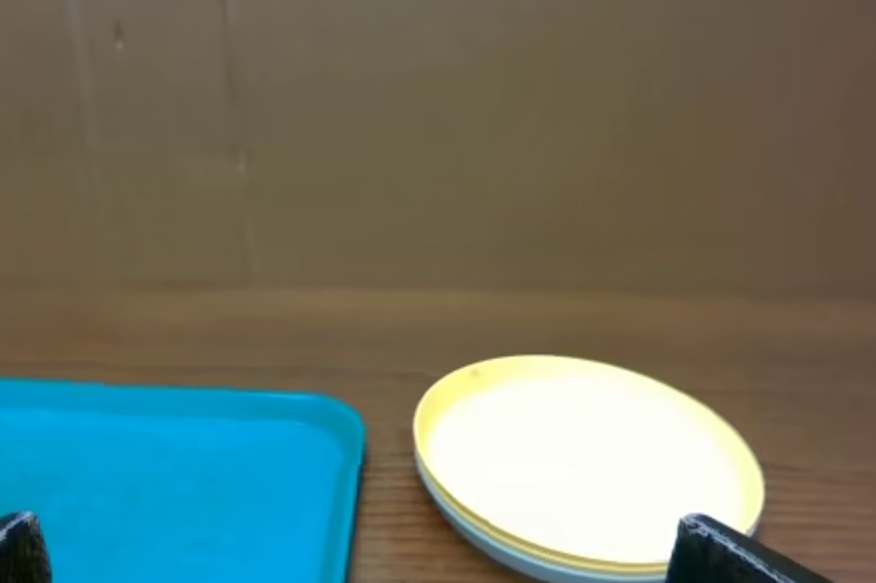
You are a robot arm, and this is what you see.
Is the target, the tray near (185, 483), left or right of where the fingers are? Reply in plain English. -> Measured against the claw, the tray near (185, 483) lies left.
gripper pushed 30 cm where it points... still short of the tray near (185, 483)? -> No
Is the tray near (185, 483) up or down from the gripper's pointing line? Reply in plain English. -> To aim directly at the tray near (185, 483), the end effector must shift, in its own frame, down.
